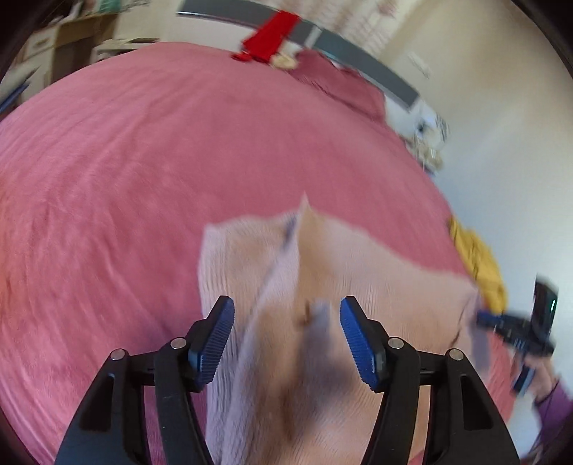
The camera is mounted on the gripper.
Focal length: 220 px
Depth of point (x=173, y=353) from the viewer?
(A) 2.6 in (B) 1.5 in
(A) 2.6 in
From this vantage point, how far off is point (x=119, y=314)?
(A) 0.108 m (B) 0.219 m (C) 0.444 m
(A) 0.108 m
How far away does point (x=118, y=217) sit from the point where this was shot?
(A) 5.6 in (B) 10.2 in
(A) 5.6 in
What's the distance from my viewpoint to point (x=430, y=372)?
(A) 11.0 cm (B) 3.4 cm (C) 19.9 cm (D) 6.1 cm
(D) 6.1 cm
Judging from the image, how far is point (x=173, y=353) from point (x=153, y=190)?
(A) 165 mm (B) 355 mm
(A) 165 mm
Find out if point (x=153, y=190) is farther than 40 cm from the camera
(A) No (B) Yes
(A) No
